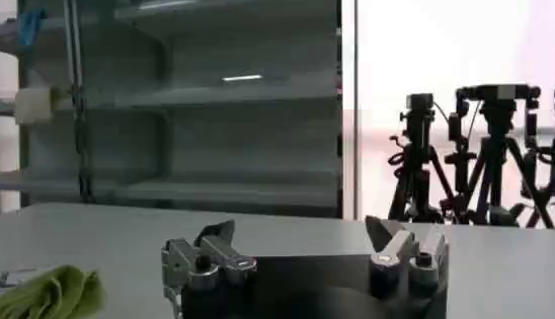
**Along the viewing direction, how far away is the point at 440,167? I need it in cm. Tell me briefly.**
The camera is separated from the point at 440,167 by 112.6 centimetres.

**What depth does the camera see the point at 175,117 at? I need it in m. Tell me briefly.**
From where the picture was taken, the point at 175,117 is about 1.659 metres away.

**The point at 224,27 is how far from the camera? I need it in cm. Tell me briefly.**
The point at 224,27 appears at a camera distance of 148.7 centimetres.

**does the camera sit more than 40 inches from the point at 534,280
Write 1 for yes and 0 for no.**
0

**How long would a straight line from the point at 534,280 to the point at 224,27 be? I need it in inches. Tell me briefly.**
The 3D distance between the point at 534,280 and the point at 224,27 comes to 56.0 inches.

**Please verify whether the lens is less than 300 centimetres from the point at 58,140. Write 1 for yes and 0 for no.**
1

